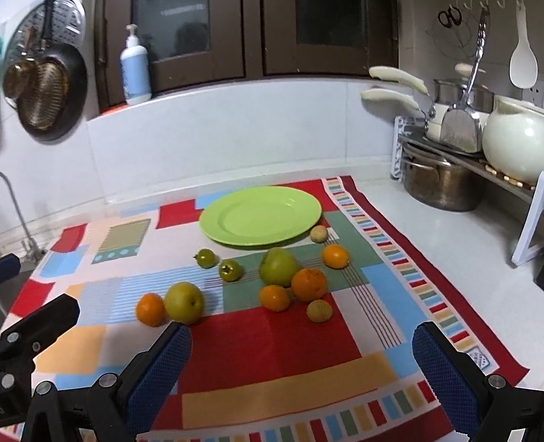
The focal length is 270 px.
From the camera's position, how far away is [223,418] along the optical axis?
0.613 feet

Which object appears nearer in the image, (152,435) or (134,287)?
(152,435)

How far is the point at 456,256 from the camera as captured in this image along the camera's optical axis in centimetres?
35.0

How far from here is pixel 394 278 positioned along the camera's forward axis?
1.065 feet

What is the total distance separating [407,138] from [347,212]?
0.770 ft

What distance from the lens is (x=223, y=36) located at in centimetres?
50.1

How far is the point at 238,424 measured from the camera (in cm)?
18.1

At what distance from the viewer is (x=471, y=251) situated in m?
0.354

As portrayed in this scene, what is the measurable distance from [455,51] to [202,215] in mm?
677

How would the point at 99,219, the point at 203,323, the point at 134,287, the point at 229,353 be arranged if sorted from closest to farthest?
the point at 229,353
the point at 203,323
the point at 134,287
the point at 99,219

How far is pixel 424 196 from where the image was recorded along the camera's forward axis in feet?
1.647

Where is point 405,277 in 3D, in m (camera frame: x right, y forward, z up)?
(0.178, 0.322, -0.075)

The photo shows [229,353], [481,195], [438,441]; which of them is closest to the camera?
[438,441]

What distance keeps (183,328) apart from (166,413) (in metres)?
0.170

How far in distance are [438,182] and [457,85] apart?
211mm

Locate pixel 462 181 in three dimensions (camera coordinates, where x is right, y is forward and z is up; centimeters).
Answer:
(37.7, 43.6, 8.8)

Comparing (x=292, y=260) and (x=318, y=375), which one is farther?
(x=292, y=260)

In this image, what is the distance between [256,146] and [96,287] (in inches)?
16.71

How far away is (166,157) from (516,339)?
689 millimetres

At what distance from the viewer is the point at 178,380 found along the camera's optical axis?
22.3 centimetres

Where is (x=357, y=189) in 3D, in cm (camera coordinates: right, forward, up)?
(19.6, 59.3, 7.5)

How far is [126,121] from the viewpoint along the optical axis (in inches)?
19.33

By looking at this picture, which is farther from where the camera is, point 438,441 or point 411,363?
point 411,363
